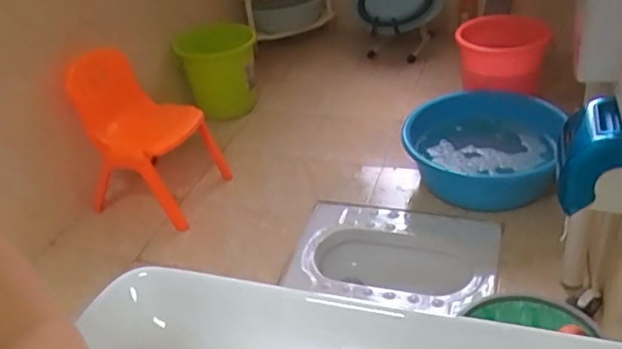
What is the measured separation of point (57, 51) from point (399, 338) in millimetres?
1562

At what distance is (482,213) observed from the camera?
5.479 ft

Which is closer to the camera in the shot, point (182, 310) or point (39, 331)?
point (39, 331)

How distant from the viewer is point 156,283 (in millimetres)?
414

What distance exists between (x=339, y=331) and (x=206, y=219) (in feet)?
5.130

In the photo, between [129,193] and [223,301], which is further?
[129,193]

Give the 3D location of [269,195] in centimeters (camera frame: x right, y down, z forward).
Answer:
(-13.5, 6.8, 191.8)

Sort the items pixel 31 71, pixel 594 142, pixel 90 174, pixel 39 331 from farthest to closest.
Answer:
1. pixel 90 174
2. pixel 31 71
3. pixel 594 142
4. pixel 39 331

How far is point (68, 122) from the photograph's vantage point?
1.731 metres

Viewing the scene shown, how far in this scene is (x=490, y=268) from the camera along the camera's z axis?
1.592m

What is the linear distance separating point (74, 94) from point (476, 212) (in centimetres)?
121.4

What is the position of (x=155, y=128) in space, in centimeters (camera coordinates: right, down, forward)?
(-47.3, -14.1, 177.9)

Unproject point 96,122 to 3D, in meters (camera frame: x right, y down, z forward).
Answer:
(-0.623, -0.152, 1.699)

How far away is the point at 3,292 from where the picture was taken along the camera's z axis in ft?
0.868

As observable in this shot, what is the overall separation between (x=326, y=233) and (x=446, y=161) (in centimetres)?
43.0

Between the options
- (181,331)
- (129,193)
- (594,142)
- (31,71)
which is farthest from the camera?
(129,193)

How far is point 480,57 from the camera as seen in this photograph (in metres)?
1.903

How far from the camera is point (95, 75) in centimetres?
173.4

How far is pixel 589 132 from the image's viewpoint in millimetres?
895

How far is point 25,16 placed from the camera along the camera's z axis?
1.588m

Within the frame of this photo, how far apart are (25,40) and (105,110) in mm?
275

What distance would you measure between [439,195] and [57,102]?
114.2 centimetres

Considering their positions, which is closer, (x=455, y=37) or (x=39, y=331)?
(x=39, y=331)
